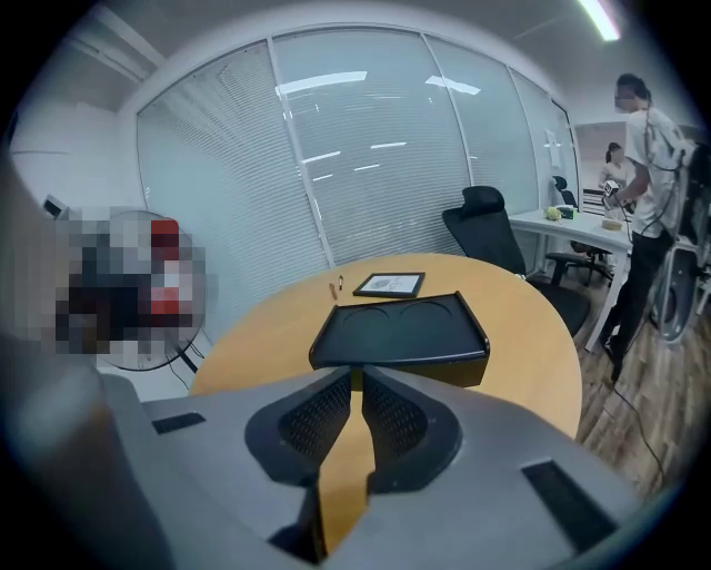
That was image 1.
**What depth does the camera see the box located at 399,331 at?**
About 246 mm from the camera.

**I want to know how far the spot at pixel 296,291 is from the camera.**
Estimated at 713 mm.

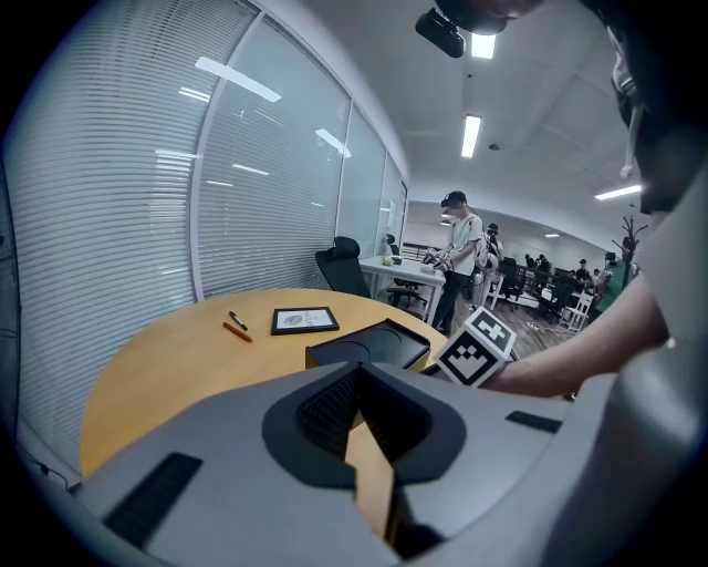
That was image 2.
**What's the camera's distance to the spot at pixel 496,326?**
Depth: 170 mm.

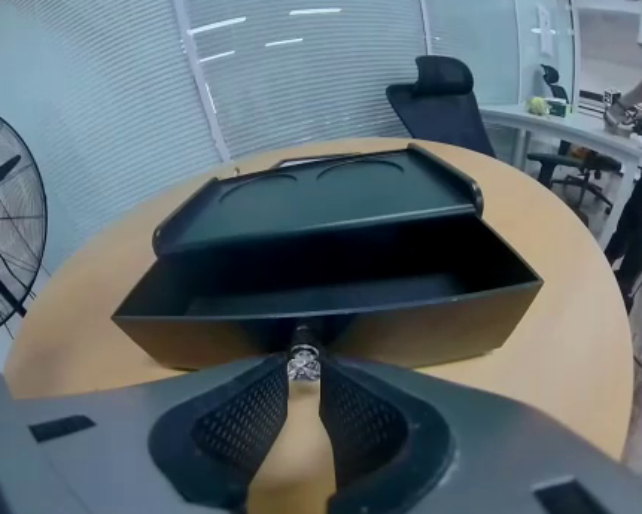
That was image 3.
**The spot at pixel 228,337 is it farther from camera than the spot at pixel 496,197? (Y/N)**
N.

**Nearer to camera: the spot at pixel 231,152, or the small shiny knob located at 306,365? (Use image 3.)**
The small shiny knob located at 306,365 is the nearer one.

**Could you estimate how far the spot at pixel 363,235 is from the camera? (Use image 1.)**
It's roughly 966 mm from the lens.

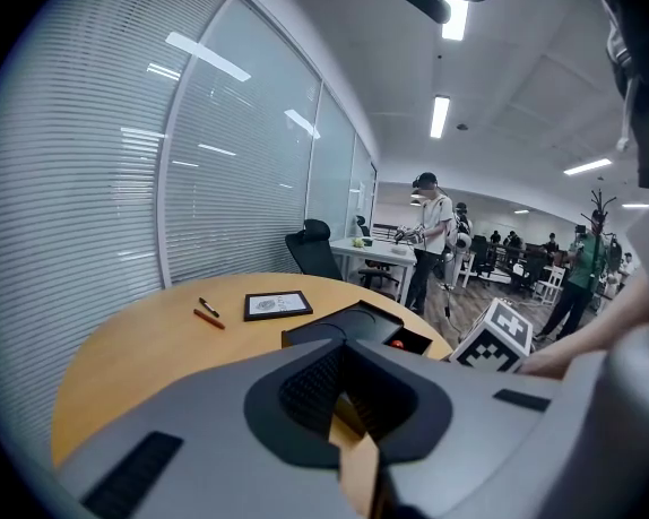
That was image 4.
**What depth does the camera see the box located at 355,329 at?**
Around 347 mm.

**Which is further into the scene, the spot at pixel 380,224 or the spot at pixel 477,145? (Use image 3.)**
The spot at pixel 477,145.

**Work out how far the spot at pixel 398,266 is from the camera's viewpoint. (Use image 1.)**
Somewhere near 676 mm.

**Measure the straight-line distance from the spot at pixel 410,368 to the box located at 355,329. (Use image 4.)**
Around 300 mm.

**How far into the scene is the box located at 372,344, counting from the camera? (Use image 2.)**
Around 346 mm.

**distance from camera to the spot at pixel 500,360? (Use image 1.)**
Roughly 205 mm.

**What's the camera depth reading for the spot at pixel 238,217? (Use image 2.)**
681 mm or so.

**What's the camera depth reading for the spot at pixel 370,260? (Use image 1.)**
Approximately 837 mm.

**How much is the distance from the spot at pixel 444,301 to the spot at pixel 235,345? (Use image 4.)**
The distance is about 2919 mm.

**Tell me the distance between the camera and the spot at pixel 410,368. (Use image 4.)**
That's 65 mm.

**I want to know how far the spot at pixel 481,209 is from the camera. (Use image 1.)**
Looks like 818 mm.

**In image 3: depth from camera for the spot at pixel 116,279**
Looks like 256 mm.

